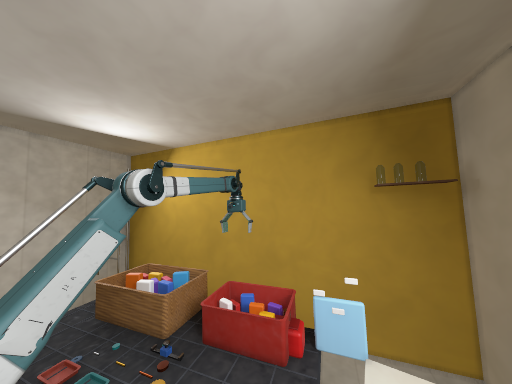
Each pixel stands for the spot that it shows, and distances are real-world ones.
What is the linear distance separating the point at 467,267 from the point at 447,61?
1671 millimetres

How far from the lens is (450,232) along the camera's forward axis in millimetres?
1625

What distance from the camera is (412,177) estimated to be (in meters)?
1.75

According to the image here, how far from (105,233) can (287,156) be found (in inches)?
77.84

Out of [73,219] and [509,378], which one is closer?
[509,378]

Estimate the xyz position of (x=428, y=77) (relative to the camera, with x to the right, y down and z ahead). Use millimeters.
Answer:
(1333, -885, 1397)

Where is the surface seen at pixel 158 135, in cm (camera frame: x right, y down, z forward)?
(-126.1, -73.1, 233.9)

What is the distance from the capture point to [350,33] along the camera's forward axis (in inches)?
39.82

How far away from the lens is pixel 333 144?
2.02 meters

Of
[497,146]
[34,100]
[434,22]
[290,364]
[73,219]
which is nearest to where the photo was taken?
[290,364]

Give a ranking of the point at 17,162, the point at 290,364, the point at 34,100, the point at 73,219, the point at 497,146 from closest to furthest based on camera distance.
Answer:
the point at 290,364 → the point at 497,146 → the point at 34,100 → the point at 17,162 → the point at 73,219

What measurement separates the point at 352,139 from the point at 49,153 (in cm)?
363.4

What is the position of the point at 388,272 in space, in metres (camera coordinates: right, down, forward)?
(1.298, 0.789, 1.772)

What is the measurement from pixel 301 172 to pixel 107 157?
2996 millimetres

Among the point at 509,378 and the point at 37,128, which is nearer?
the point at 509,378

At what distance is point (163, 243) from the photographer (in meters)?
2.83

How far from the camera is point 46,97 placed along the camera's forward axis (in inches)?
58.59

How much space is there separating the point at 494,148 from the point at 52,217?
7.820 ft

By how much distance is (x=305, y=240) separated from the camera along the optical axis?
206.8 centimetres

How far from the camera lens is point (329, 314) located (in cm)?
95.6

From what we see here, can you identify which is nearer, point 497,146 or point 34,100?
point 497,146

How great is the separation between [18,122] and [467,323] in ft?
15.37

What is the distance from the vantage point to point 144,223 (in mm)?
3000
